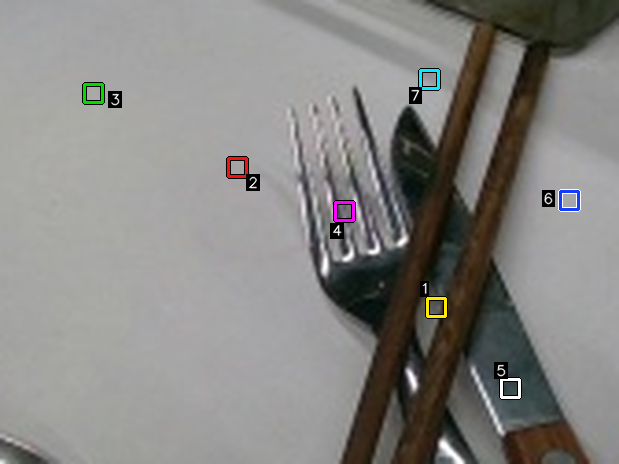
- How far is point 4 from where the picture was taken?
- 7.9 inches
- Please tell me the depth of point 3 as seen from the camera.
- 10.1 inches
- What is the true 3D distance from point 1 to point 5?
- 1.0 inches
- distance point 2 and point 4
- 1.4 inches
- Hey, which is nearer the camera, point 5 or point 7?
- Point 5
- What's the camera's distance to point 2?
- 8.7 inches
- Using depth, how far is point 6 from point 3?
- 5.9 inches
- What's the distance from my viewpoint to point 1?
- 6.9 inches
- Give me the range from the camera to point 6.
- 7.8 inches
